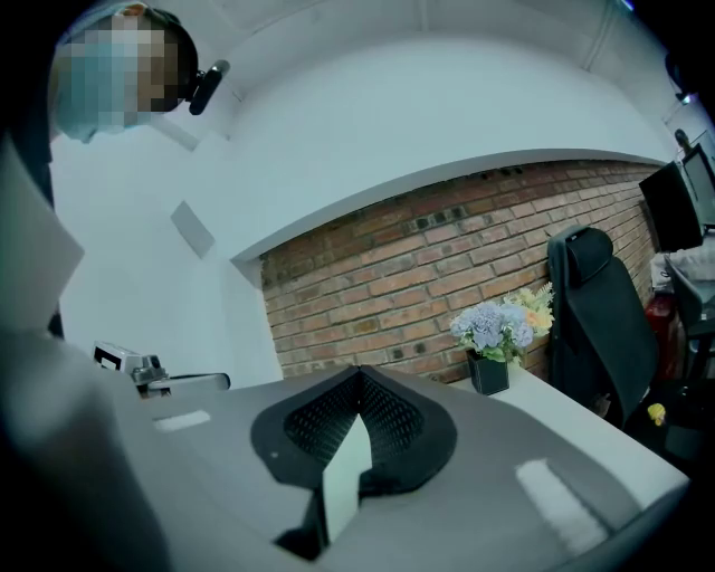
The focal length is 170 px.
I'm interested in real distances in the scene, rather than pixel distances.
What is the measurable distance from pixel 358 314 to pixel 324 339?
0.530 ft

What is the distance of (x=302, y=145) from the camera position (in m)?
0.536

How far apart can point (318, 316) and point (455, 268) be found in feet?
1.673

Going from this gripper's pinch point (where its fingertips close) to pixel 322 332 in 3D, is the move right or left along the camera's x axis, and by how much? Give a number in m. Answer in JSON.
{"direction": "left", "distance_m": 0.135}

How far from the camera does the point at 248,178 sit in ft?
1.958

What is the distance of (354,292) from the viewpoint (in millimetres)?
591

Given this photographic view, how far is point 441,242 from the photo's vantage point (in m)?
0.529

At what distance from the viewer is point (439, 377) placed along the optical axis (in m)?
0.483

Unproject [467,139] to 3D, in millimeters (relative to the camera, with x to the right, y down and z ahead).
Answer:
(343, -459, 386)

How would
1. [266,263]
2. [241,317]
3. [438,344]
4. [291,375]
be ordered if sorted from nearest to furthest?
[438,344]
[241,317]
[291,375]
[266,263]

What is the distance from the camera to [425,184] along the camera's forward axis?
1.646ft

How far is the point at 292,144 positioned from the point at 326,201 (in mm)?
369

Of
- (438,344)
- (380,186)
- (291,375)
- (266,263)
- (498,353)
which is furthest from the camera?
(266,263)

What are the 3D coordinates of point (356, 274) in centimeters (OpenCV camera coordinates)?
(-1.2, -2.9, 59.5)

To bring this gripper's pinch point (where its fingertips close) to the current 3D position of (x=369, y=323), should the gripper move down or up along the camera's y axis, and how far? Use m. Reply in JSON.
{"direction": "down", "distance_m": 0.088}

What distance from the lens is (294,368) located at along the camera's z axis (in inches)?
24.47

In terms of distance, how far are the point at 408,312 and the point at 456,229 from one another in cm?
32.7

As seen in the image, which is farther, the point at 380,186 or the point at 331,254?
the point at 331,254

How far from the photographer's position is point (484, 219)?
492 millimetres

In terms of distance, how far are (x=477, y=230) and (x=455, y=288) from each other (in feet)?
0.723

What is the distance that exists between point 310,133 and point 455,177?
0.583 m

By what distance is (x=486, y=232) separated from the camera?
1.601ft

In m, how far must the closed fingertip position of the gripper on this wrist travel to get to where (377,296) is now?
0.468

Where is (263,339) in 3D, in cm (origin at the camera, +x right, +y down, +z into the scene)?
(-40.4, 23.6, 62.3)

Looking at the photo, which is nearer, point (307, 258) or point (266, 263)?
point (307, 258)

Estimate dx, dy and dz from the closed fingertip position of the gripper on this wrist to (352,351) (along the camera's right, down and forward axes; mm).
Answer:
(-21, 192, 463)

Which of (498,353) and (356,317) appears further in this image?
(356,317)
